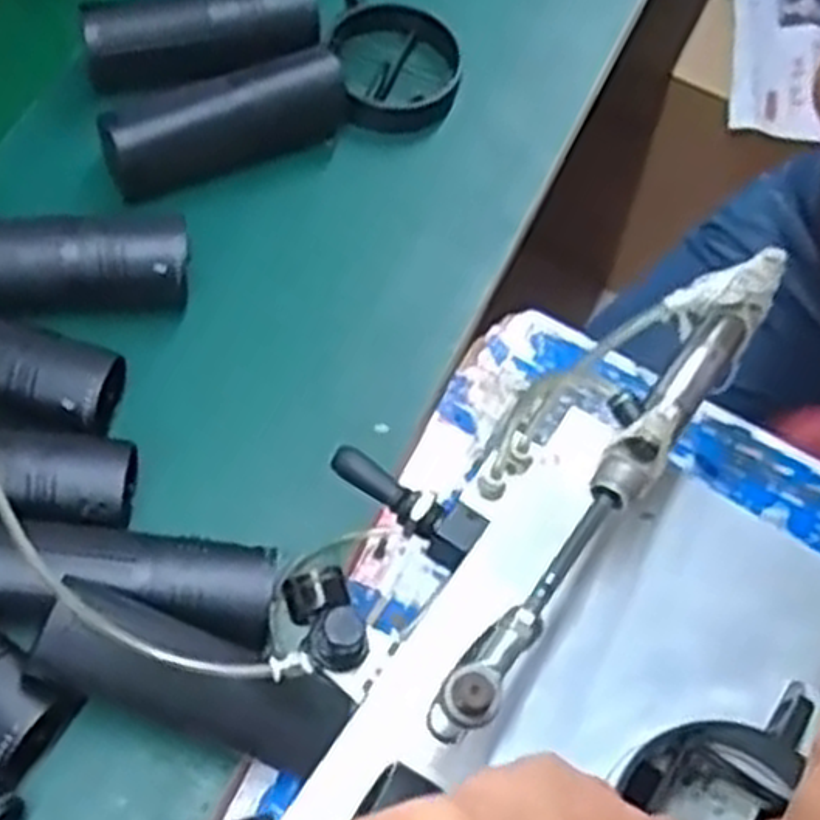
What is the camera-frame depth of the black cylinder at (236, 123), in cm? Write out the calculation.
Opposite edges: (105, 162), (345, 85)
Physical size parallel to the image plane ≈ 17.0 cm
Apparent size = √((345 - 105)² + (162 - 85)²) = 252 px
Focal length ≈ 1130 px
Distance from the camera = focal length × physical size / apparent size = 1130 × 17.0 / 252 = 76.2 cm
